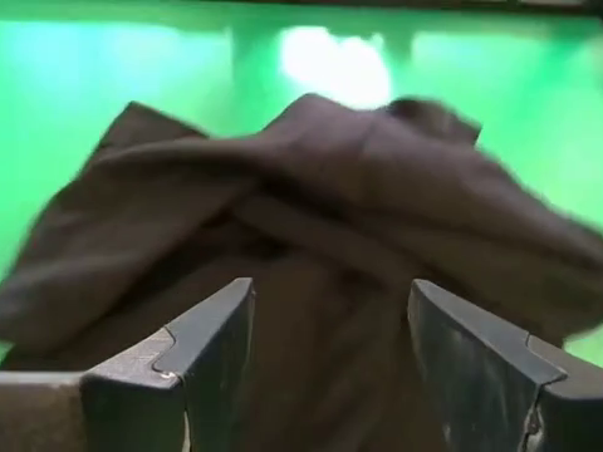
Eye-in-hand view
camera to point 256,432 longer than camera to point 323,271?
A. No
B. Yes

A.

Give me the depth of point 381,156.
A. 33.5 cm
B. 22.2 cm
C. 50.5 cm

B.

For the log: distance between point 378,309 and point 381,156?
A. 1.3 cm
B. 2.5 cm
C. 8.5 cm
D. 4.6 cm

C.

Camera distance of point 378,309?
A. 23.1 cm
B. 11.8 cm

A.

